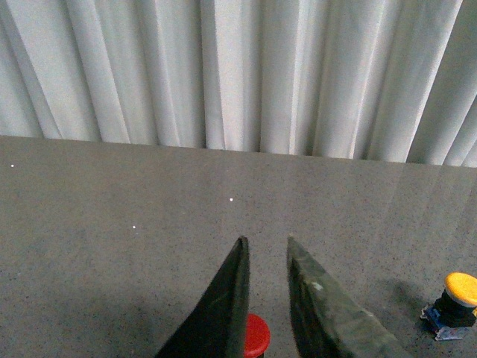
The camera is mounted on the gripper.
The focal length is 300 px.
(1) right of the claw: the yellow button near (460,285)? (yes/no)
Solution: Yes.
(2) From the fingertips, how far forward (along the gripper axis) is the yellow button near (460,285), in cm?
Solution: 12.7
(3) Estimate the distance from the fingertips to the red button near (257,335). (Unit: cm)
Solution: 17.5
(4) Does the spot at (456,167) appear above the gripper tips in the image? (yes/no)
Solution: Yes.
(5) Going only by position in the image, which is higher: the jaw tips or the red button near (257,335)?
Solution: The jaw tips.
